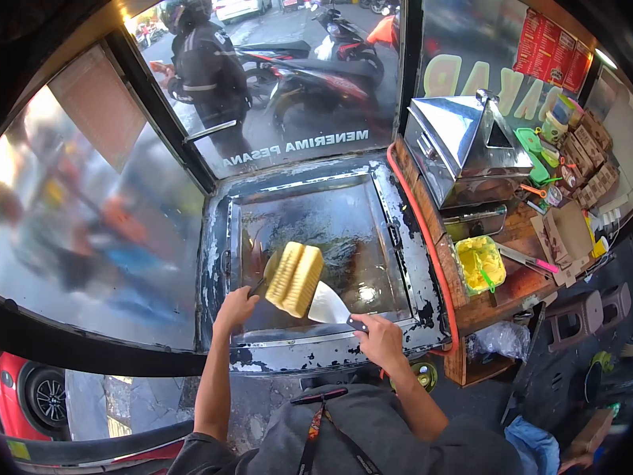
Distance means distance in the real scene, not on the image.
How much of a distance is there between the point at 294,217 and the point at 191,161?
0.40 m

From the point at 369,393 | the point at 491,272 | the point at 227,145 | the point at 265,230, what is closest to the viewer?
the point at 369,393

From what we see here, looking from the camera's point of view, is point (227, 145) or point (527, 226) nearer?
point (527, 226)

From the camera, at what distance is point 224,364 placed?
40.1cm

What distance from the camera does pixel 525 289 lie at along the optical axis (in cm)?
54.6

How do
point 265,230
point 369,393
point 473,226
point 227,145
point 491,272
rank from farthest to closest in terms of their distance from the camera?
point 227,145 → point 265,230 → point 473,226 → point 491,272 → point 369,393

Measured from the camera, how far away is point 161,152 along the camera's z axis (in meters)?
1.08

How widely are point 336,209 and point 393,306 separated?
0.36 m

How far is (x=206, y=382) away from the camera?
0.36 m

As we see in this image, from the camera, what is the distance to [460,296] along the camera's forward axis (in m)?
0.52

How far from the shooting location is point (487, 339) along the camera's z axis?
2.083 feet

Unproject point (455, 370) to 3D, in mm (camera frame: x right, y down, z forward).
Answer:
(467, 445, 625)

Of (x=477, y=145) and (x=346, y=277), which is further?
(x=346, y=277)

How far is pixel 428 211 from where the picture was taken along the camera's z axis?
65.1cm

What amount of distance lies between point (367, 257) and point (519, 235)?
59.4 cm

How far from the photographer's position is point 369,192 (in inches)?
31.82

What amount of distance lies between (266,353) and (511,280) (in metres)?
0.77

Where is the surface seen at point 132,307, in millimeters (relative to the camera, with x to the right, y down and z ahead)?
(-911, 357, 920)

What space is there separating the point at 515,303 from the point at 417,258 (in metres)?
0.38

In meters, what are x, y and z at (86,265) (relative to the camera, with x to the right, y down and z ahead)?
(-1.213, 0.162, 0.850)

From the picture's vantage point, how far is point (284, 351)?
1.948 ft

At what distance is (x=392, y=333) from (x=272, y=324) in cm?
35.6

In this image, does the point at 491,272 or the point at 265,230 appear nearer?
the point at 491,272
